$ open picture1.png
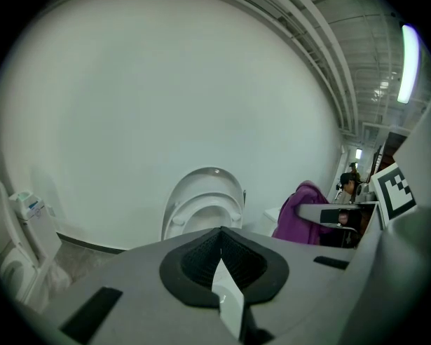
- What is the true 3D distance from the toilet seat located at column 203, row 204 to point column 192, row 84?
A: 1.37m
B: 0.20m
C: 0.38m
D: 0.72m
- D
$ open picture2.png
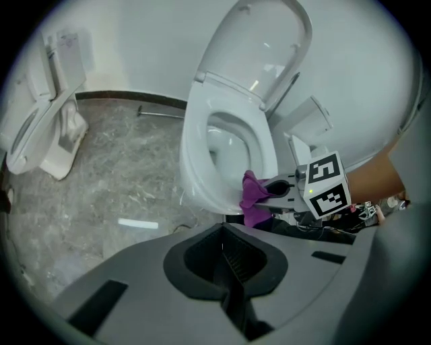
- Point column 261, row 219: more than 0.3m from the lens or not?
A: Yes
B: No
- B
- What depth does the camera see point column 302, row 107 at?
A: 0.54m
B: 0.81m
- A
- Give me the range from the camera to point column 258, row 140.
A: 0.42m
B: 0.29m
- A
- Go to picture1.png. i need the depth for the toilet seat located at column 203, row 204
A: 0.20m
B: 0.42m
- B
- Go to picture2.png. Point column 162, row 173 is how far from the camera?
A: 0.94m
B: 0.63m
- B
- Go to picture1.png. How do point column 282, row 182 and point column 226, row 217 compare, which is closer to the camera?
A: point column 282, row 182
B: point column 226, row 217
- B
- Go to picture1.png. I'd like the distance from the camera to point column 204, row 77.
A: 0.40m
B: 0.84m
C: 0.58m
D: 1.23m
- C
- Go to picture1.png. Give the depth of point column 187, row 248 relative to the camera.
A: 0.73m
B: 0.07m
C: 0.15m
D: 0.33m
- B
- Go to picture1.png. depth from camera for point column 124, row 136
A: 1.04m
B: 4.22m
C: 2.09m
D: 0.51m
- D
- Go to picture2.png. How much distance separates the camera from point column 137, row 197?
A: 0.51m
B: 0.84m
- A
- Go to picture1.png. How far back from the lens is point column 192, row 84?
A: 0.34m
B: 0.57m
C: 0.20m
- B
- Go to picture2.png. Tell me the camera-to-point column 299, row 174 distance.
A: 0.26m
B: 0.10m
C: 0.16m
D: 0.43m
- C
